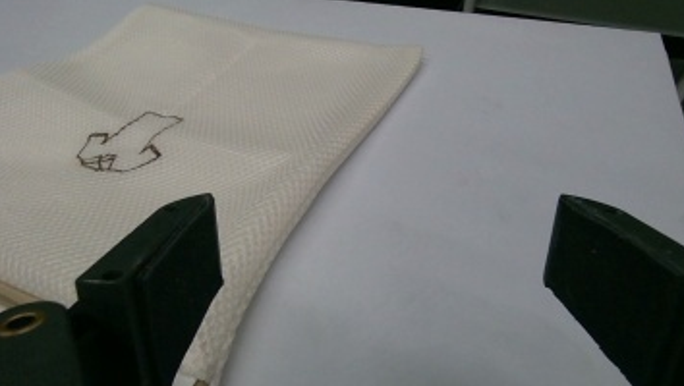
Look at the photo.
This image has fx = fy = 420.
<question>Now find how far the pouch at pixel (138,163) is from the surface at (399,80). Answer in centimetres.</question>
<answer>19 cm</answer>
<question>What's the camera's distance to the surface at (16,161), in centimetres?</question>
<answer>Roughly 27 cm.</answer>
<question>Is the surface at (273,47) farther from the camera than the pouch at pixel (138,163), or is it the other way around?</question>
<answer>The surface at (273,47) is further away.</answer>
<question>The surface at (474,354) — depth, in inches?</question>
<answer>Its depth is about 7 in.</answer>
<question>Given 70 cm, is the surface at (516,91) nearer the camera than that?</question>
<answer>Yes</answer>
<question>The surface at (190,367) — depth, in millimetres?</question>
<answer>The surface at (190,367) sits about 165 mm away.</answer>
